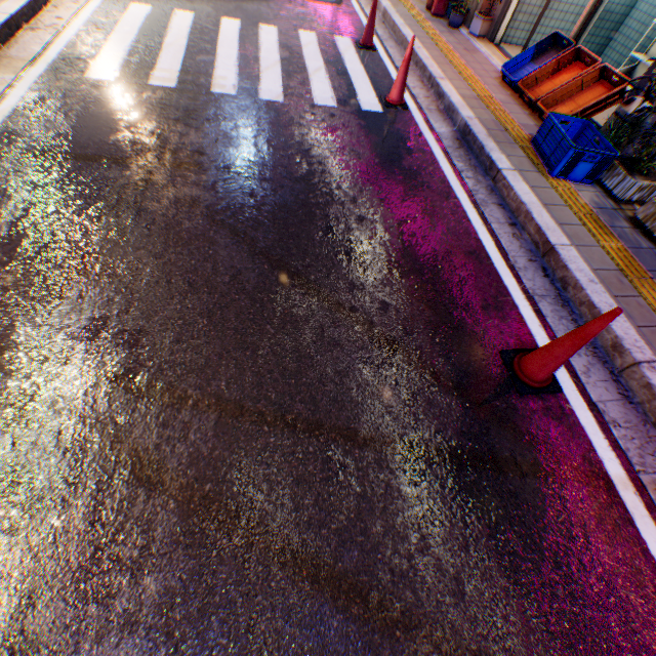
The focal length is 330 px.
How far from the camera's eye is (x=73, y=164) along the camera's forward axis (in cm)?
326

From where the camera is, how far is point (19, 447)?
1858mm

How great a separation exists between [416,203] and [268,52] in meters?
4.29

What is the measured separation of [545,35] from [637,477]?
32.1 feet

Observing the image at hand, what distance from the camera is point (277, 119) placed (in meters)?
4.41

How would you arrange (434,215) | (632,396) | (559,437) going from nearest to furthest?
(559,437) < (632,396) < (434,215)

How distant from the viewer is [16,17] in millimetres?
4500

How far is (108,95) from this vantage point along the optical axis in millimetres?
4070

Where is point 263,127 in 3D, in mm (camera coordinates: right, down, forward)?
(-827, -2587, 4234)

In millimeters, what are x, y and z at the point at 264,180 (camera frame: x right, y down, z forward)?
(-693, -1618, 3607)

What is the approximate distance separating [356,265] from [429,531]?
2.15 meters

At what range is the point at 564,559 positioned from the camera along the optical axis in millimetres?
1979

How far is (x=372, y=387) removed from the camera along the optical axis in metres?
2.41

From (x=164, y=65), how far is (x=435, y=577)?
669 centimetres

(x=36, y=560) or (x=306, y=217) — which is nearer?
(x=36, y=560)

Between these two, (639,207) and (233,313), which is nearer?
(233,313)

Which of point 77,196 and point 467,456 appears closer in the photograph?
point 467,456

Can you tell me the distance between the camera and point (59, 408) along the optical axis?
2.00 meters

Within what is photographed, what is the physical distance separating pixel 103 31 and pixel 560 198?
23.2ft

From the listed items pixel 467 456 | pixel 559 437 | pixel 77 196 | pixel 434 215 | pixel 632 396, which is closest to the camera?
pixel 467 456

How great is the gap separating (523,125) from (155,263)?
18.6ft

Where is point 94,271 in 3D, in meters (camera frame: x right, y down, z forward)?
(-1.85, -0.45, 2.60)

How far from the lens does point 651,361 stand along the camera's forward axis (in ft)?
8.90
